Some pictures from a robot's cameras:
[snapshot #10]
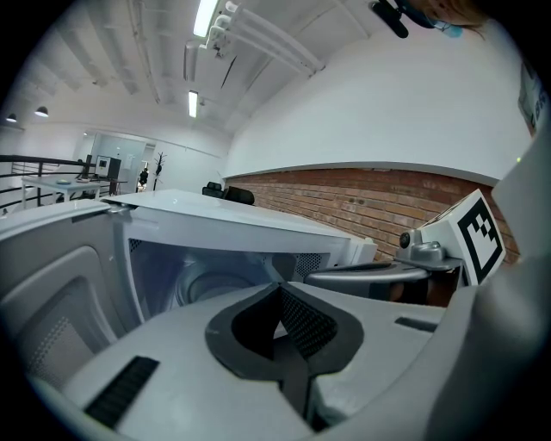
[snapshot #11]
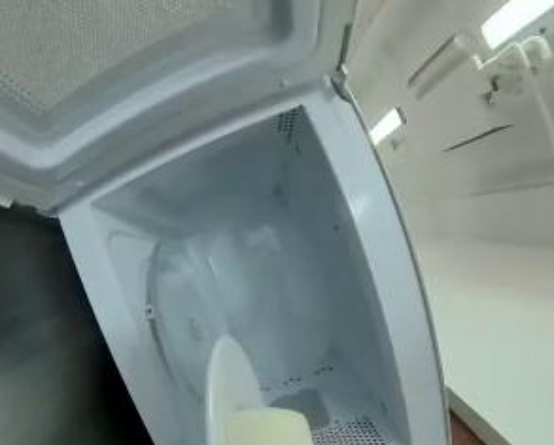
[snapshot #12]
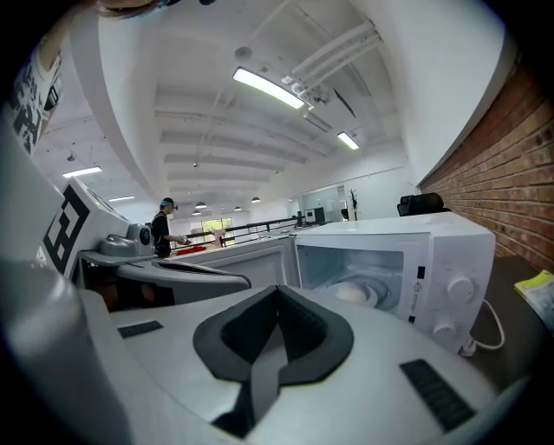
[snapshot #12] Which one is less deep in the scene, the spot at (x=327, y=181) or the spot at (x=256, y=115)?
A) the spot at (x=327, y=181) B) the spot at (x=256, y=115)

B

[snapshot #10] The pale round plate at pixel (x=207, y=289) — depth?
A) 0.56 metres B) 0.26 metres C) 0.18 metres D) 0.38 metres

B

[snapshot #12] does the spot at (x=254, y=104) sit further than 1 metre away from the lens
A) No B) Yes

B

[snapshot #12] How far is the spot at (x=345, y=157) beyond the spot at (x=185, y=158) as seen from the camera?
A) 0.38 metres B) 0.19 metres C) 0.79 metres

C

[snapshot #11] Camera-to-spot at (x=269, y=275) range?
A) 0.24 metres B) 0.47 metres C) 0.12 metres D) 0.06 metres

B

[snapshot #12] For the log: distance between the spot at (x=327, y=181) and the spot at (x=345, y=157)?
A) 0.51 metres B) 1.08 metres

B

